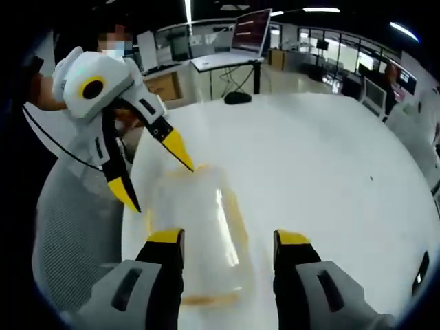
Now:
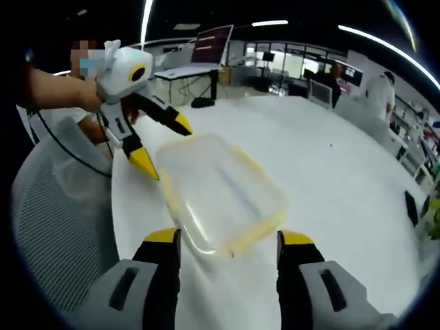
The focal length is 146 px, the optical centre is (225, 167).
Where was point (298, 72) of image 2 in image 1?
[352, 65]
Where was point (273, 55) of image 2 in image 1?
[327, 43]
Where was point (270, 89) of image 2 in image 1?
[324, 79]
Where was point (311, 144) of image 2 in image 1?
[347, 175]
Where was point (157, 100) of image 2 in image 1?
moved
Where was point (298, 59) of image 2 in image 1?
[353, 51]
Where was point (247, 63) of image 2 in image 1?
[301, 49]
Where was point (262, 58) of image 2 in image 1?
[316, 45]
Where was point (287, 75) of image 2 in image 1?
[342, 67]
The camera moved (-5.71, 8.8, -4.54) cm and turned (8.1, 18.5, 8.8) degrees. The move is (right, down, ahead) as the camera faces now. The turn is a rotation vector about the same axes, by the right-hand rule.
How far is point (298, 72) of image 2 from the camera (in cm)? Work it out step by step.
Same point in image 1: (352, 65)
Lens distortion: too large to triangulate
Estimated depth ≈ 387.7 cm
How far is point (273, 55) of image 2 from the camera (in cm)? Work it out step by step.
Same point in image 1: (327, 43)
Lens distortion: too large to triangulate
Estimated depth ≈ 336.6 cm
